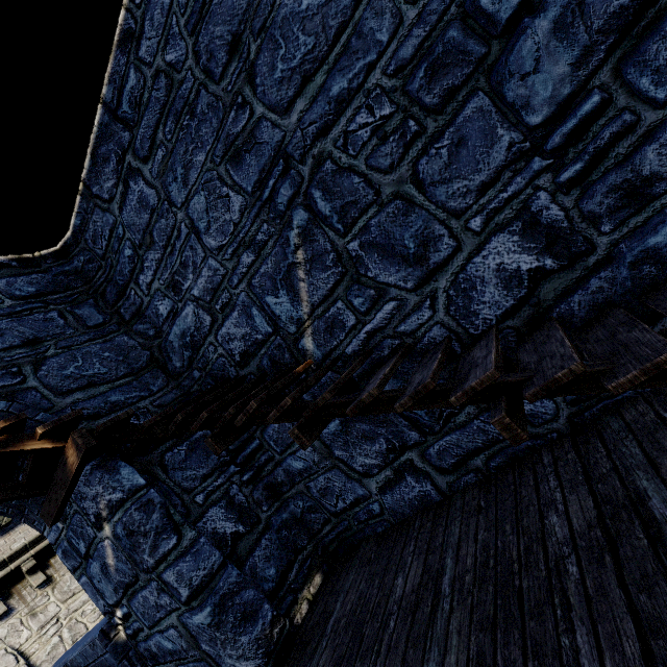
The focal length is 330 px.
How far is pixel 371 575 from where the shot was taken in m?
3.40

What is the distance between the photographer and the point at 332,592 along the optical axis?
372cm

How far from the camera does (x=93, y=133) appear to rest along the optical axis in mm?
4141

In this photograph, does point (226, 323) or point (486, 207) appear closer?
point (486, 207)

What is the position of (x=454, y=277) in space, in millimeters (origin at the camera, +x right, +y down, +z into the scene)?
(1032, -474, 2834)

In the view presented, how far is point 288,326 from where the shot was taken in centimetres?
372

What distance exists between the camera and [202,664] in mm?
3414

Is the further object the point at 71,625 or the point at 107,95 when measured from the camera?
the point at 71,625

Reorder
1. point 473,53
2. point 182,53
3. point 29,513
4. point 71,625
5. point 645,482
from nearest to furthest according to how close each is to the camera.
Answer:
point 645,482, point 473,53, point 182,53, point 29,513, point 71,625

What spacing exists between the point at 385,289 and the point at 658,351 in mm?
1922

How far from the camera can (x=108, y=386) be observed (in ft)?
13.8

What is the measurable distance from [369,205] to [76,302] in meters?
4.34

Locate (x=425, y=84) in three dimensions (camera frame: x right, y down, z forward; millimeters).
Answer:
(700, -1885, 2529)

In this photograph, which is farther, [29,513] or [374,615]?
[29,513]

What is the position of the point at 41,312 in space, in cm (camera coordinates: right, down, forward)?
(-377, -28, 430)

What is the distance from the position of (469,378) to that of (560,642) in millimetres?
1339

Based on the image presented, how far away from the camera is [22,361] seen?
3.80 metres

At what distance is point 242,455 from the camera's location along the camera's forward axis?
4.52 metres

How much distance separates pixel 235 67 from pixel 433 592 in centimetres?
482

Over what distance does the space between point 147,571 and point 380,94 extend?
16.1 feet

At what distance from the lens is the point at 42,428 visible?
278 cm

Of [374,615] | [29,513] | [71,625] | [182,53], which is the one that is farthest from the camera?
[71,625]

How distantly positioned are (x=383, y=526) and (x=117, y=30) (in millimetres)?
6262
